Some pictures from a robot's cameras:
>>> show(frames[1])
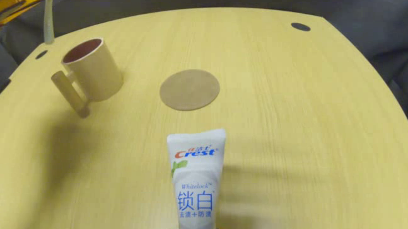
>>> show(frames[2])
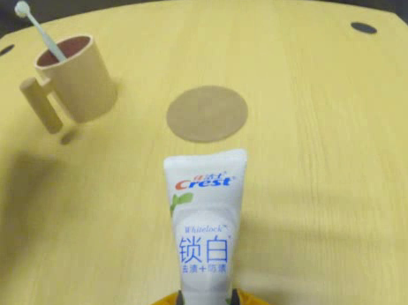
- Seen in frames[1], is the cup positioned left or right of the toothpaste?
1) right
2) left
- 2
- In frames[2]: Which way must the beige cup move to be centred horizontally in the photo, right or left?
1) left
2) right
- 2
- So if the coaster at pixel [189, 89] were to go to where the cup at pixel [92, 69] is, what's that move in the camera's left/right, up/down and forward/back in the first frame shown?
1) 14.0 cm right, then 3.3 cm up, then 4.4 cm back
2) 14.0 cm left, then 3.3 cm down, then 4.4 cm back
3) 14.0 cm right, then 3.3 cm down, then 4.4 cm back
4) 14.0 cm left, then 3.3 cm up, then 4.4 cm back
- 4
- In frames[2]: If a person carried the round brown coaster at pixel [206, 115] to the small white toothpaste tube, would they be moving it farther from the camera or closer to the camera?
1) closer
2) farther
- 1
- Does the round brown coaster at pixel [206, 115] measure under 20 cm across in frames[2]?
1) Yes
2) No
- 1
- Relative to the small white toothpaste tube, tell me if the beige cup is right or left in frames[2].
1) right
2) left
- 2
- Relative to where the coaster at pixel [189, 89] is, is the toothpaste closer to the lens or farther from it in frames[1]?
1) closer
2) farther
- 1
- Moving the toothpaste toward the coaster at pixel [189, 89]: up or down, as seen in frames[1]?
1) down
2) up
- 2
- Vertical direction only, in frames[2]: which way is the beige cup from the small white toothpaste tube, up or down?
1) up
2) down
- 1
